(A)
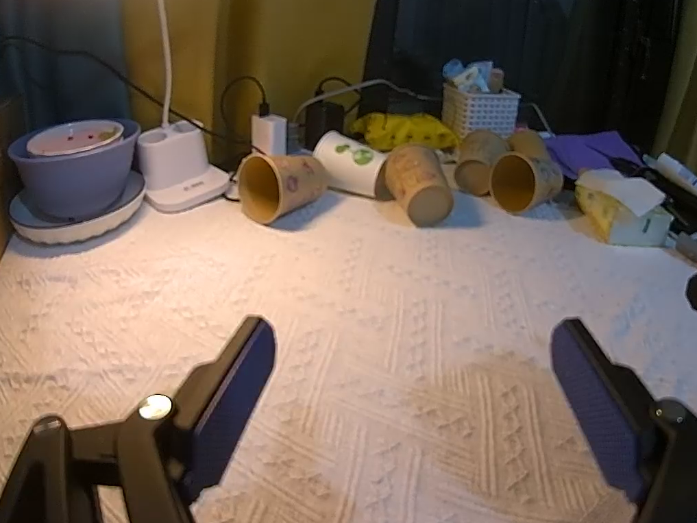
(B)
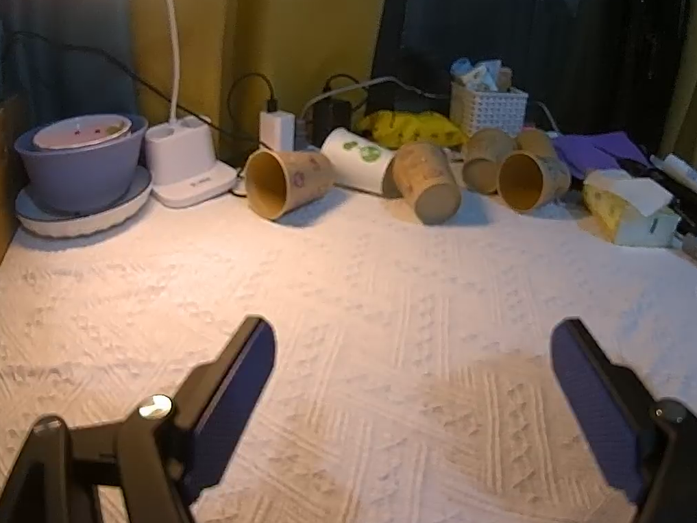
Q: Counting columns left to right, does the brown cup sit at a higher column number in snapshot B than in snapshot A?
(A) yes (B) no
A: A
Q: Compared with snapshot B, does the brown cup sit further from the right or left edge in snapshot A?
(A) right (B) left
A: A
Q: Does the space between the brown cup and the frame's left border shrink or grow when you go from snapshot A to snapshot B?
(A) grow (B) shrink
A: A
